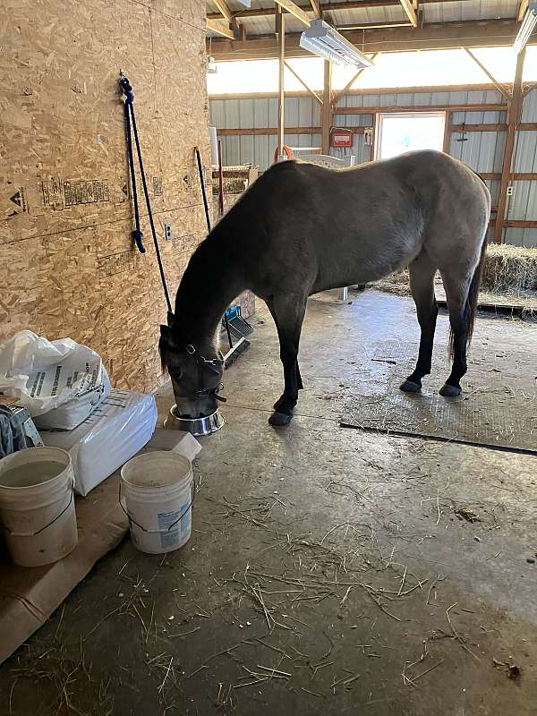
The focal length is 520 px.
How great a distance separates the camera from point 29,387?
2.27m

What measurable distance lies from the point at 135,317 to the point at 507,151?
8.79m

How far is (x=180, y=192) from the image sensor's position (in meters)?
4.00

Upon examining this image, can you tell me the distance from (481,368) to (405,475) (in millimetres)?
1835

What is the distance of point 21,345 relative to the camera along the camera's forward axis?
232cm

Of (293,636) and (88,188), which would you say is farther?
(88,188)

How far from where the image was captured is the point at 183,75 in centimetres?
387

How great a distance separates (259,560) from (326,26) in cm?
553

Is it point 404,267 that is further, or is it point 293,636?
point 404,267

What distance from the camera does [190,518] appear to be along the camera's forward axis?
2299mm

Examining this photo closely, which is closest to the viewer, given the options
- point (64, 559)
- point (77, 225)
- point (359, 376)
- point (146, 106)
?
point (64, 559)

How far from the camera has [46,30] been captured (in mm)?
2555

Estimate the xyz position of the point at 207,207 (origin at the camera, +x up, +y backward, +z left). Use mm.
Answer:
(1263, -4348, 514)

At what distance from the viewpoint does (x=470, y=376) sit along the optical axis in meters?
4.09

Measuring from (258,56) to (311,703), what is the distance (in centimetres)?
1116

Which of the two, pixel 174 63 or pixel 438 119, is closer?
pixel 174 63

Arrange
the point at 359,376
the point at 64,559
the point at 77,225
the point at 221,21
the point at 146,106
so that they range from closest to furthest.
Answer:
the point at 64,559
the point at 77,225
the point at 146,106
the point at 359,376
the point at 221,21

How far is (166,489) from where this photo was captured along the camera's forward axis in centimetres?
209

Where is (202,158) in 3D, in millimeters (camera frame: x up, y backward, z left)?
(1637, -4266, 541)

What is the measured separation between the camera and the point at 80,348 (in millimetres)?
2500

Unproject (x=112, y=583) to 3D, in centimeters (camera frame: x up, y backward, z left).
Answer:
(-91, -209, 63)

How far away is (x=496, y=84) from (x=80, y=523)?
403 inches

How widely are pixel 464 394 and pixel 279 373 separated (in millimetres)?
1417
